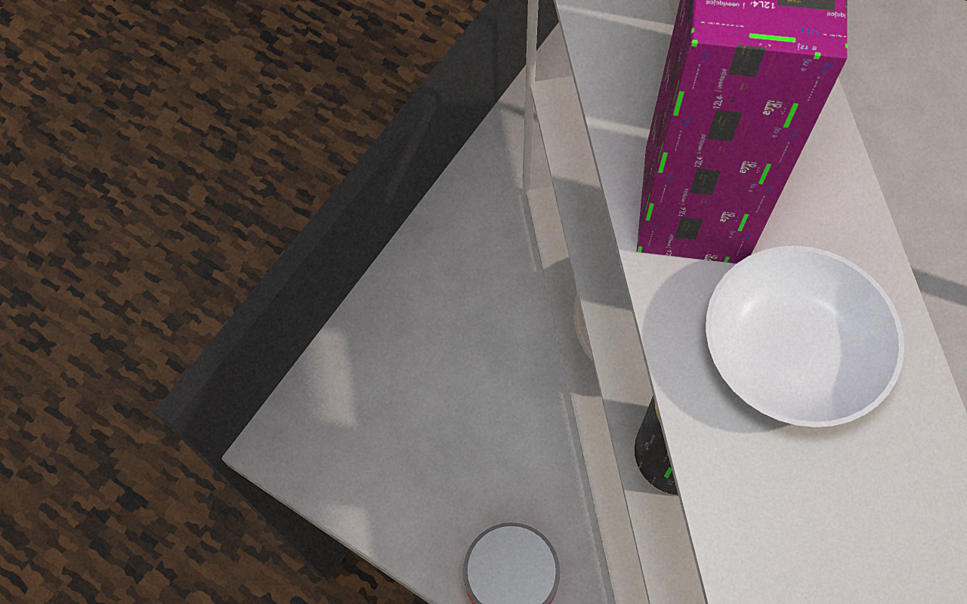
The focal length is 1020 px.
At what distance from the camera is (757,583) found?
0.54m

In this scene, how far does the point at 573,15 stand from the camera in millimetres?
700

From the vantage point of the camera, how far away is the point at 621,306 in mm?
816

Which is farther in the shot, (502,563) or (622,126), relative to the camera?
(502,563)

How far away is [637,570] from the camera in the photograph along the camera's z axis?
36.08 inches

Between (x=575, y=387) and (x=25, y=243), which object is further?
(x=25, y=243)

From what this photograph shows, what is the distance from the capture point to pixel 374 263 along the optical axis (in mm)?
1055

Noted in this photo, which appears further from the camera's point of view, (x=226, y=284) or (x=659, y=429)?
(x=226, y=284)

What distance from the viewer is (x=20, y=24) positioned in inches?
80.77

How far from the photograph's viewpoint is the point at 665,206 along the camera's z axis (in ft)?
1.87

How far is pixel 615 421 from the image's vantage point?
2.551ft

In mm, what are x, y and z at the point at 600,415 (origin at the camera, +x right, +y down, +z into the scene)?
(112, 109, 976)

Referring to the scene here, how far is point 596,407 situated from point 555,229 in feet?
0.64

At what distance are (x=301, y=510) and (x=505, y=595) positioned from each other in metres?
0.21

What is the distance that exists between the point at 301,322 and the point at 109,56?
1.29 meters

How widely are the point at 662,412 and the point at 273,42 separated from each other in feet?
5.36

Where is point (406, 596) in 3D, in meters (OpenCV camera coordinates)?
(-0.120, 0.457, 1.580)

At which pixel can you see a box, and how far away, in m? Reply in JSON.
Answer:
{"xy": [734, 120], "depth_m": 0.488}
